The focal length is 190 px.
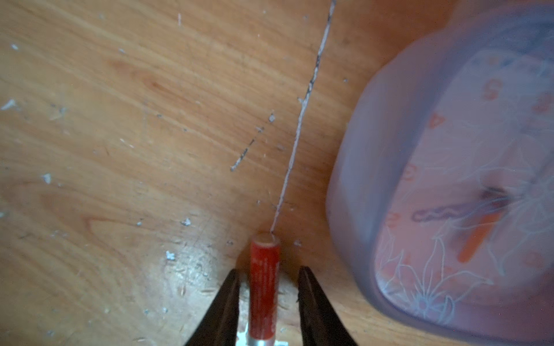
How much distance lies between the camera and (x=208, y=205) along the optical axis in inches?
3.70

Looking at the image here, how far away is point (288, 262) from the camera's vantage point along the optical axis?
0.099 m

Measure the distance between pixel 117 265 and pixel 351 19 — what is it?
0.507ft

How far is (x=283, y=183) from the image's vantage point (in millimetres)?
94

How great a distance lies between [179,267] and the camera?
9.7cm

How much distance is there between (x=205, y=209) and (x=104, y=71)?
0.239ft

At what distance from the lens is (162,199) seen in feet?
0.305

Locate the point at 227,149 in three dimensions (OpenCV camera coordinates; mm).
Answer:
(-21, -8, 92)

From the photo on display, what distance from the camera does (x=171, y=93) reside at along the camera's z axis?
8.8 cm

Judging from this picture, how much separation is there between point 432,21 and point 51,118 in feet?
0.572

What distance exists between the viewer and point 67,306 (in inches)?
3.80

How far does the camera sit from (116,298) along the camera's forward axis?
0.097 meters

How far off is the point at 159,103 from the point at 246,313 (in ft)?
0.347

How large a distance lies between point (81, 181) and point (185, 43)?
0.077 meters

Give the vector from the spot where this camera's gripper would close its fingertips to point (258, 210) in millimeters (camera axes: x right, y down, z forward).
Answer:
(-7, -32, 0)

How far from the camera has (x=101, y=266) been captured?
9.5 centimetres

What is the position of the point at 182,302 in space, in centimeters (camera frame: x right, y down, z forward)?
(-4.5, 6.3, 9.9)

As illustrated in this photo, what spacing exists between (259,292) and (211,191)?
0.155 ft

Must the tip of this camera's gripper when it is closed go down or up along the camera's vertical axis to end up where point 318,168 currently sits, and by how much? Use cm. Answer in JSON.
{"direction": "up", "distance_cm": 5.1}

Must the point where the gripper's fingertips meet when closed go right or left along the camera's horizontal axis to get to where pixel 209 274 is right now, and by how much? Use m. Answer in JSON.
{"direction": "left", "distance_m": 0.032}

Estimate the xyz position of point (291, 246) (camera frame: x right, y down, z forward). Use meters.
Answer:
(0.010, 0.036, 0.098)

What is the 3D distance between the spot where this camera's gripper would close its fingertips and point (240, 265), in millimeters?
17
